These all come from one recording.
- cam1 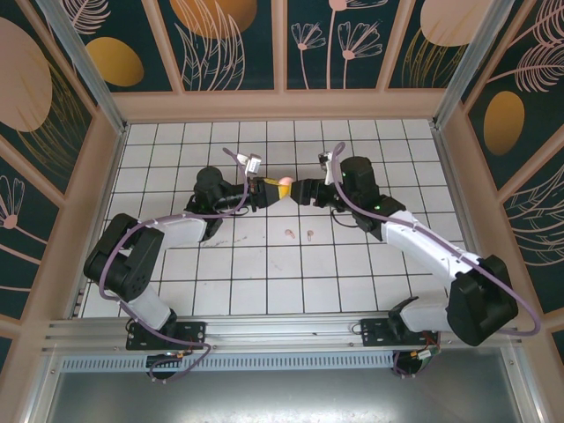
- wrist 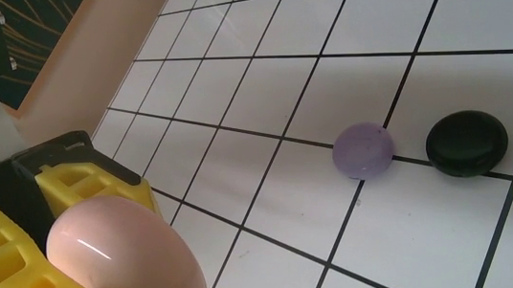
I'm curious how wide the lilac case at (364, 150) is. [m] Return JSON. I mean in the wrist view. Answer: {"estimate_m": 0.049}
